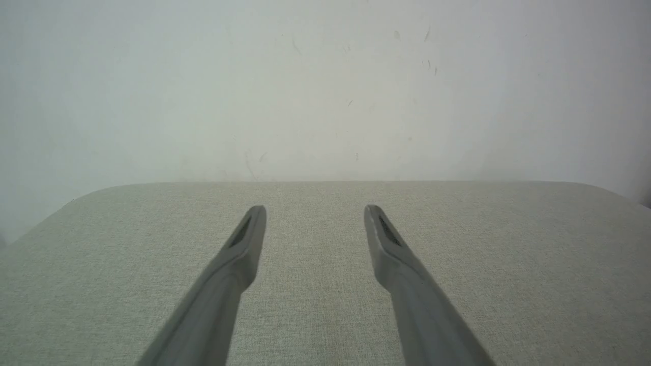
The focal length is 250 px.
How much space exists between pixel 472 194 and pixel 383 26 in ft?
1.253

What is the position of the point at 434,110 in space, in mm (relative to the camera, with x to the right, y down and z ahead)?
(260, -203, 590)

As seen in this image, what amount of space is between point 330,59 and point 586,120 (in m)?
0.705

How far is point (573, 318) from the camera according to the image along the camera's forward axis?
0.752 ft

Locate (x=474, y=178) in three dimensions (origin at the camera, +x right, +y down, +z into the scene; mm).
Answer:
(413, -46, 683)

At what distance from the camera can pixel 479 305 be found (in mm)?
241

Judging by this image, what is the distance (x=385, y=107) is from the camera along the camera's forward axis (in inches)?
22.74

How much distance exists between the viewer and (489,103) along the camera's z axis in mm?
592

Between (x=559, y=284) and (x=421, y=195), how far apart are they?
0.739ft

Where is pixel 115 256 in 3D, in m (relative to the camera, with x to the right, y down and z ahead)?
(-0.244, 0.073, 0.280)

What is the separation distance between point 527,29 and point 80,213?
0.924m

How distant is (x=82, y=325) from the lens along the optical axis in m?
0.206

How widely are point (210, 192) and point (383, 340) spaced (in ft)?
1.167

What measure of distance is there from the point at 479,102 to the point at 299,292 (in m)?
0.619

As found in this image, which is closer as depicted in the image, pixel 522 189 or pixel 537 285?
pixel 537 285

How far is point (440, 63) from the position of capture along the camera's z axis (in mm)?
543

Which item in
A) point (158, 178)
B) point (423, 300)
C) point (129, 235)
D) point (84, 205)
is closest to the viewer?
point (423, 300)

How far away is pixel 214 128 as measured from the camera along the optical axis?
56.9 centimetres

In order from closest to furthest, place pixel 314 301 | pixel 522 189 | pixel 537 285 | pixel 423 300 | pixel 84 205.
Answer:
1. pixel 423 300
2. pixel 314 301
3. pixel 537 285
4. pixel 84 205
5. pixel 522 189

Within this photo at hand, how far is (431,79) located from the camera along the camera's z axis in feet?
1.830

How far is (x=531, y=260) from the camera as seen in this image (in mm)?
299

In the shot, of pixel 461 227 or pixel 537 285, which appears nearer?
pixel 537 285
